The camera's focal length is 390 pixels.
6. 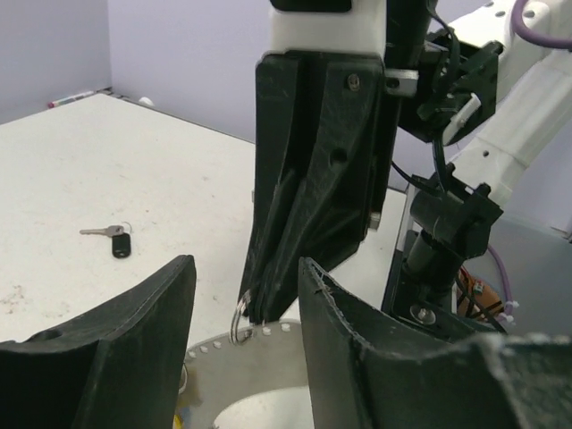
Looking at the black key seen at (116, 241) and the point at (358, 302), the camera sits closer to the point at (358, 302).
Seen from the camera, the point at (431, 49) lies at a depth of 27.0 centimetres.
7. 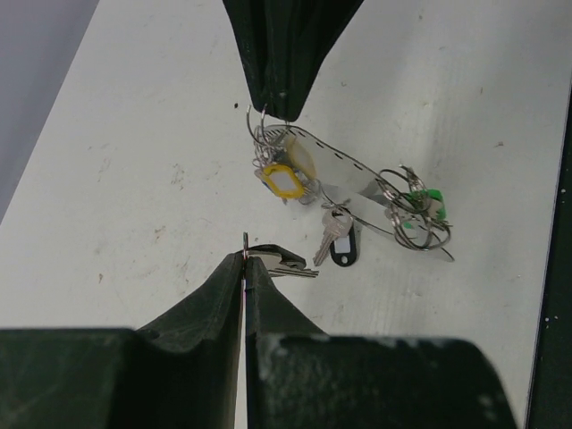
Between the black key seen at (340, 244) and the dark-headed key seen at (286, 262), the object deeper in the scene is the black key.
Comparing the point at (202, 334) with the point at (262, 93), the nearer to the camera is the point at (202, 334).
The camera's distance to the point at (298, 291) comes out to 33.0 centimetres.
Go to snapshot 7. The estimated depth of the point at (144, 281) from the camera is 41.0 centimetres.
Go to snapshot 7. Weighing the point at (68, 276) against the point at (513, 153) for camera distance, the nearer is the point at (513, 153).
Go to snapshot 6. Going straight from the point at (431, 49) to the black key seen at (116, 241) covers 39.4 centimetres.
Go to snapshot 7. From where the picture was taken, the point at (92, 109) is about 57.3 centimetres away.
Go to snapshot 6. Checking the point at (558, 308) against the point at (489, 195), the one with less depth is the point at (489, 195).
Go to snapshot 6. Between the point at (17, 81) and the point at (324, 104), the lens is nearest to the point at (324, 104).
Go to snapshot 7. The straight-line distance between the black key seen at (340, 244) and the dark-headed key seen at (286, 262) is 16.3 centimetres.
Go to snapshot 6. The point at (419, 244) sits 49.5 centimetres from the camera.
